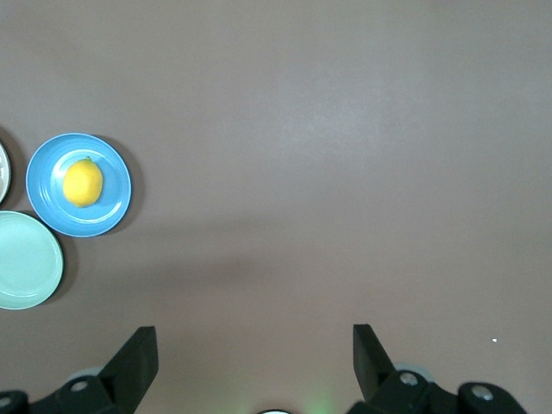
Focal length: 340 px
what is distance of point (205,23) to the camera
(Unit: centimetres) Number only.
61.5
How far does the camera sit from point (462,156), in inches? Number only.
25.3
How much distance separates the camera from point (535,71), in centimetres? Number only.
62.0
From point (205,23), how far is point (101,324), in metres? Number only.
0.640
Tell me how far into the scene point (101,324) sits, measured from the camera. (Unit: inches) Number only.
27.5
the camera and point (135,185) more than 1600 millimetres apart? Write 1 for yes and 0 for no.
0
